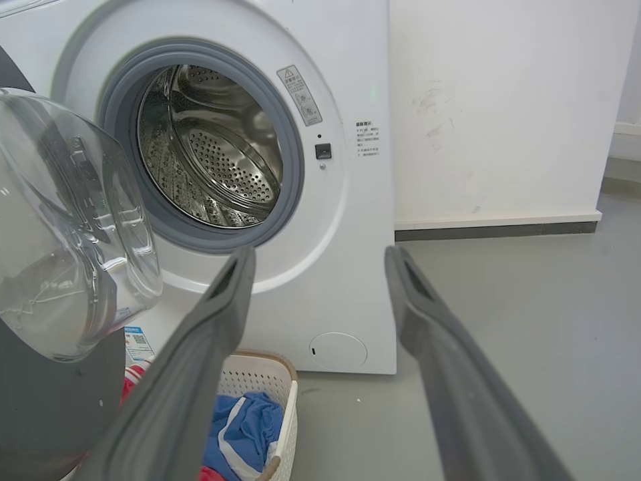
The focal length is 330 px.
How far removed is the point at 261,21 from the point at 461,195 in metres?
0.851

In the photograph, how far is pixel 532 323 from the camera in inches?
30.58

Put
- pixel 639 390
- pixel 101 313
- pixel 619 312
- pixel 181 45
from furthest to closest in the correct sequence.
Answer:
pixel 619 312
pixel 639 390
pixel 181 45
pixel 101 313

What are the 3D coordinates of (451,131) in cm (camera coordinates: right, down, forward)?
(38.4, -32.2, 97.4)

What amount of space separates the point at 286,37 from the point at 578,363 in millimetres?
799

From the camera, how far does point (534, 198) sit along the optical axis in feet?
3.393

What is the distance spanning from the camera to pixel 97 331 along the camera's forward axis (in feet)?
1.021

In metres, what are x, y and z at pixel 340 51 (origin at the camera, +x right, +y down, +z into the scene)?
(0.023, -0.230, 0.398)

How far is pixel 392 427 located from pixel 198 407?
24.98 inches

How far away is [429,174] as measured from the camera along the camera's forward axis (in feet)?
3.435

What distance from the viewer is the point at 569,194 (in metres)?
1.012

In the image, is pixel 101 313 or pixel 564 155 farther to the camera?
pixel 564 155

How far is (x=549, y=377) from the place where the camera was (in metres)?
0.650

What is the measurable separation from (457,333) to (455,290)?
90.9 cm

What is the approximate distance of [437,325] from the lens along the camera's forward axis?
0.079m

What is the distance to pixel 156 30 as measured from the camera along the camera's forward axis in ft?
1.413

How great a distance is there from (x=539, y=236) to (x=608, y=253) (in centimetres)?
18.7

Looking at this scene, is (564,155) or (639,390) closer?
(639,390)

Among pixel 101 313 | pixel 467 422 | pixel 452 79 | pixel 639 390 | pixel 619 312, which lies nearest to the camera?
pixel 467 422

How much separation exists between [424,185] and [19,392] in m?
1.043

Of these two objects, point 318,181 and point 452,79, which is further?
point 452,79

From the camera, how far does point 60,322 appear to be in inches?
10.91

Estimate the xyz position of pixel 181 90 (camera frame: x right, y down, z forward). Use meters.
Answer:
(-0.360, -0.387, 0.836)
